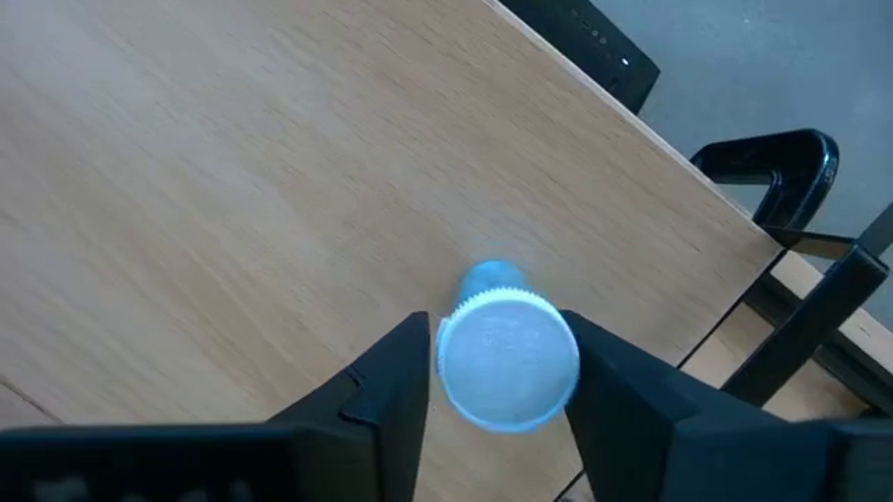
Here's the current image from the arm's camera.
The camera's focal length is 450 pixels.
0.49 inches wide hole, the blue-grey bottle seen at 505,354 pass or not
(yes/no)
No.
Distance of the blue-grey bottle seen at 505,354 from the lens? Answer in a sentence.
It's 3.2 inches away.
